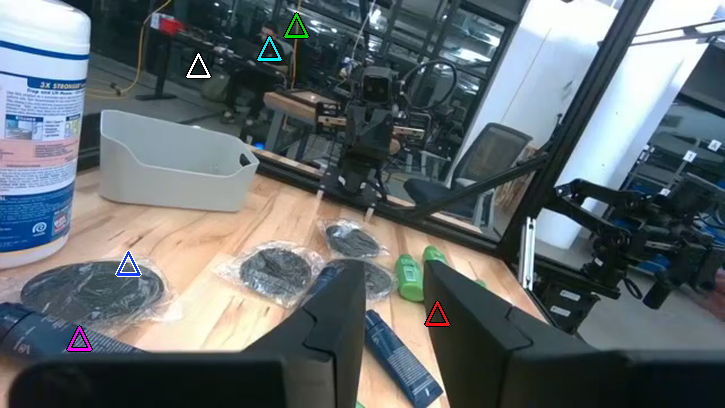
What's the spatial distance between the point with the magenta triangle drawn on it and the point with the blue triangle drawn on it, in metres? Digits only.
0.11
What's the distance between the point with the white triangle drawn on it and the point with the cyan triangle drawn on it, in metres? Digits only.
0.90
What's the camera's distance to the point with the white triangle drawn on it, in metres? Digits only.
4.11
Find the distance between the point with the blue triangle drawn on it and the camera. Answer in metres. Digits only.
0.35
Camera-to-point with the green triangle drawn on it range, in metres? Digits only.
3.86
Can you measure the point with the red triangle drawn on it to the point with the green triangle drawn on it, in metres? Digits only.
4.31
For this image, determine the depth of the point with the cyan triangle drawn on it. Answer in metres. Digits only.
3.86
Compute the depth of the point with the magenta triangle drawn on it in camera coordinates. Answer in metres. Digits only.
0.25
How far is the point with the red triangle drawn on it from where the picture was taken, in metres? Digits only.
0.09
